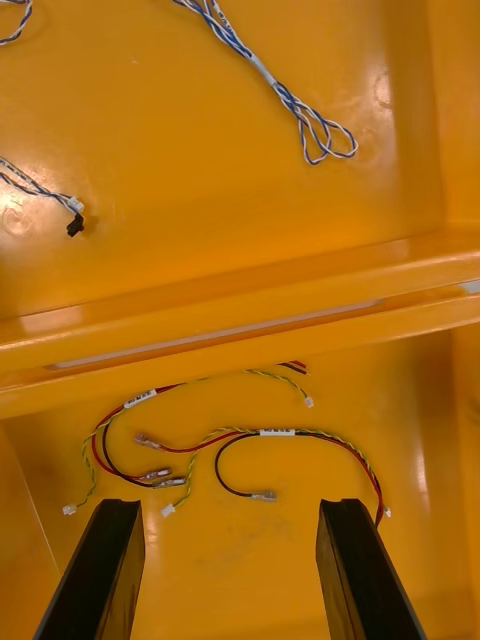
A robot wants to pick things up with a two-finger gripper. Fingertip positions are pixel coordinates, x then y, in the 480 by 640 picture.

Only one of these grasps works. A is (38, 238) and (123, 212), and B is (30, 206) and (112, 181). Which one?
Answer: A

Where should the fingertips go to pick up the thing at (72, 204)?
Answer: [[40, 229], [118, 218]]

